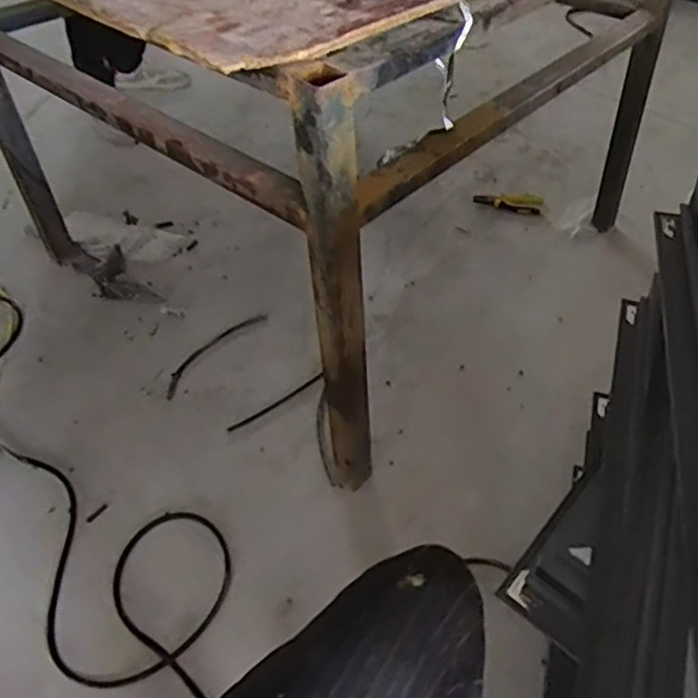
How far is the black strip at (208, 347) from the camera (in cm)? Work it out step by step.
Edge pixels: (166, 398), (264, 314)
Real size ≈ 26.8 cm
Size in the image = √((264 − 166)² + (398 − 314)²) = 129 px
Focal length ≈ 660 px
Depth = focal length × real size / size in the image = 660 × 26.8 / 129 = 137.1 cm
